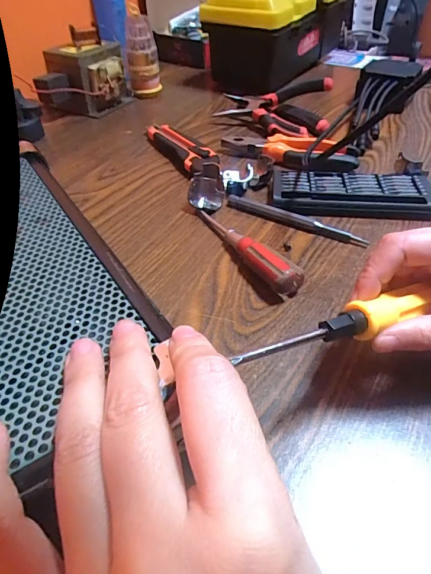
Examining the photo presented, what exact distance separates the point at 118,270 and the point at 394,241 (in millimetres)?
140

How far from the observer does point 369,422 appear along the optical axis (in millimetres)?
224

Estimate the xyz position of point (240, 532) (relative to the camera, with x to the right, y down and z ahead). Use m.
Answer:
(0.005, 0.049, 0.077)

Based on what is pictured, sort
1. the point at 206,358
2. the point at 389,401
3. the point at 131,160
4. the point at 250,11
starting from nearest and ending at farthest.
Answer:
the point at 206,358, the point at 389,401, the point at 131,160, the point at 250,11

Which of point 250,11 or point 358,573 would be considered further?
point 250,11

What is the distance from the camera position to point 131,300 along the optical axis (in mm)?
160

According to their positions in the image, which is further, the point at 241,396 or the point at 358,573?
the point at 358,573

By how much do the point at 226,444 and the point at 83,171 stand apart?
424 mm

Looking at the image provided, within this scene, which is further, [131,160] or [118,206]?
[131,160]

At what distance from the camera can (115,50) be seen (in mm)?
552

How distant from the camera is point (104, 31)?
652mm

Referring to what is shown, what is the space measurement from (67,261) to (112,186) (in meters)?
0.261

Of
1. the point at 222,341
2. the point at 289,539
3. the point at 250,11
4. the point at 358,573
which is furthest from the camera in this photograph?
the point at 250,11

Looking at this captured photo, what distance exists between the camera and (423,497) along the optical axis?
19.5cm

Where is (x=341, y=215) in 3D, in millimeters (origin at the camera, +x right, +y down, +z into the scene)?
(121, -69, 372)

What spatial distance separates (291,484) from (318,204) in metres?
0.258

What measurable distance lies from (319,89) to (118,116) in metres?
0.288

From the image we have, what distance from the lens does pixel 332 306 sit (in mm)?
290

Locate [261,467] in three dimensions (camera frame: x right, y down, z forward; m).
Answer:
(0.010, 0.040, 0.086)

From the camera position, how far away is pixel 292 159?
0.438 meters

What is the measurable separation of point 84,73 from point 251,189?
321mm

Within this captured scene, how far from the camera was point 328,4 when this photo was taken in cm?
64.3

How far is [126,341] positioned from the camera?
13.2 centimetres
